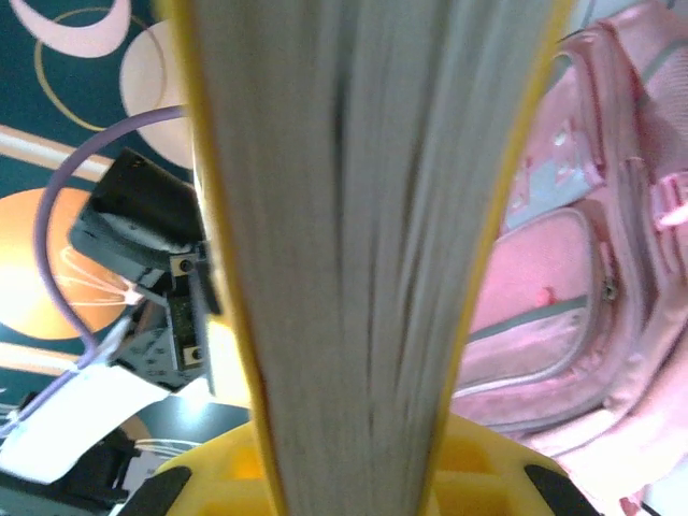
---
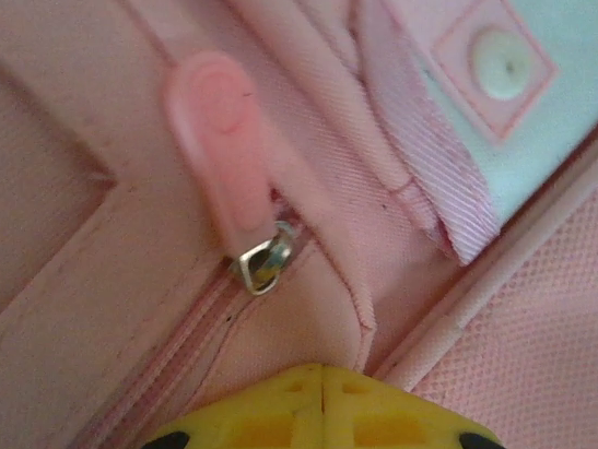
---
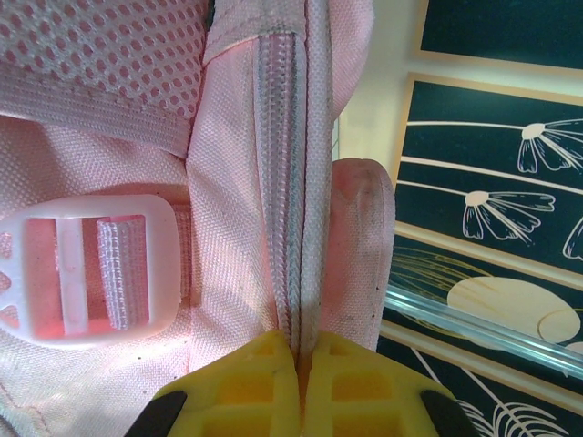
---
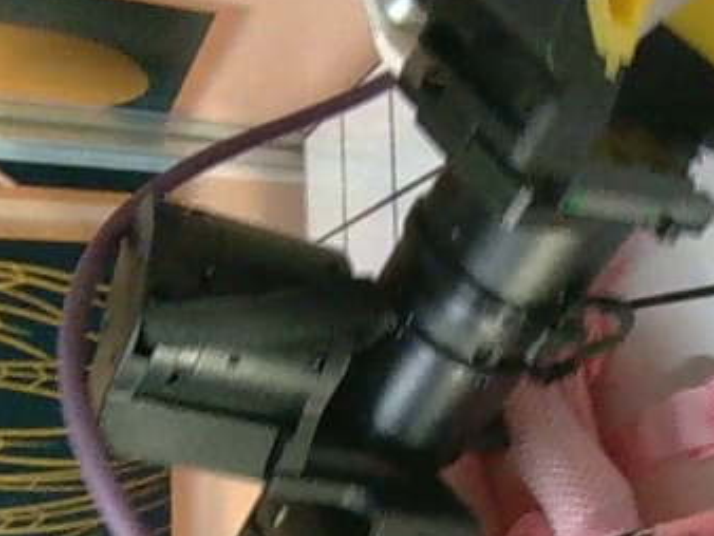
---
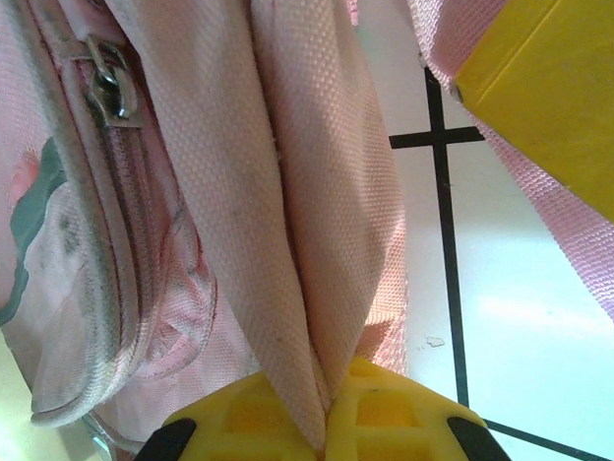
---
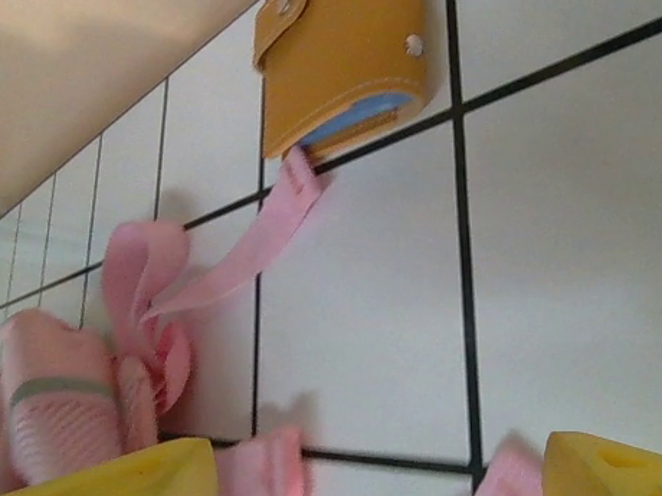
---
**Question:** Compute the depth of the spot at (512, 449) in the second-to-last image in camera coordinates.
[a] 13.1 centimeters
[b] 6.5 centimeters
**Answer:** [a] 13.1 centimeters

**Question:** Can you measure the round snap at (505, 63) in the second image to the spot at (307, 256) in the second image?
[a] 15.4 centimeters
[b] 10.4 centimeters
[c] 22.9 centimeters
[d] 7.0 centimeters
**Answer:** [d] 7.0 centimeters

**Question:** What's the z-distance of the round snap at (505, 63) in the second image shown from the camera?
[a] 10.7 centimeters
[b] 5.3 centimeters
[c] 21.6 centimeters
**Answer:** [a] 10.7 centimeters

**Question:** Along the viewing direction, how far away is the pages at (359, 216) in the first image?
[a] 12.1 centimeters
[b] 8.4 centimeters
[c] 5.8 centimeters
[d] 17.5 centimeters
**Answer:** [c] 5.8 centimeters

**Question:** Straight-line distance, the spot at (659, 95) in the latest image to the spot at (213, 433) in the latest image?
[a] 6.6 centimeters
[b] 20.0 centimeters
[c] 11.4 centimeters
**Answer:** [b] 20.0 centimeters

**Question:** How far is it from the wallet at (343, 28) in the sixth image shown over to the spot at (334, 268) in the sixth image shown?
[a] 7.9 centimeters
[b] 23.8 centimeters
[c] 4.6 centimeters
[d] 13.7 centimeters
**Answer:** [a] 7.9 centimeters

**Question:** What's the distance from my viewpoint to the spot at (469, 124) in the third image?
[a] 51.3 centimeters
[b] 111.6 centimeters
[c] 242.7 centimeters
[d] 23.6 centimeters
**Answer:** [a] 51.3 centimeters

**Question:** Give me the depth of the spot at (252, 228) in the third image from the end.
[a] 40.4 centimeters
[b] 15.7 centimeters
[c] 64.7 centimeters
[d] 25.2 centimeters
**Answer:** [d] 25.2 centimeters

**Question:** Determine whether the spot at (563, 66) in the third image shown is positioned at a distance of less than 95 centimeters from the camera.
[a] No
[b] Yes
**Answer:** [b] Yes

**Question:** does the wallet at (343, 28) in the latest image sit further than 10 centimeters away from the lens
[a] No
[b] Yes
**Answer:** [b] Yes

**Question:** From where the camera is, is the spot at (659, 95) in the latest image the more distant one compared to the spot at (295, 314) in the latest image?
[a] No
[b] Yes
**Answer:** [a] No

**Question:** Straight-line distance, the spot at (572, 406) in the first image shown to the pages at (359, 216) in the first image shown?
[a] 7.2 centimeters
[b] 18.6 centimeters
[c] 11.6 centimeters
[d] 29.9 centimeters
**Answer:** [d] 29.9 centimeters

